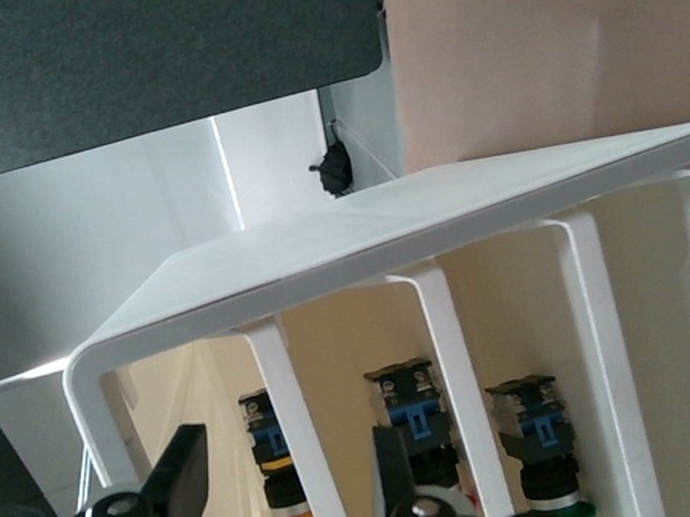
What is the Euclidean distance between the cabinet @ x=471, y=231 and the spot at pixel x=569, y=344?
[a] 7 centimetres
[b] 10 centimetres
b
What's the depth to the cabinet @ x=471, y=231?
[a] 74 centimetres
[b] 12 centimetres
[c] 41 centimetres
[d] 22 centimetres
d
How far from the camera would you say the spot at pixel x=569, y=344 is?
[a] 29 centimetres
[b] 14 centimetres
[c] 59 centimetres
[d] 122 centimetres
a
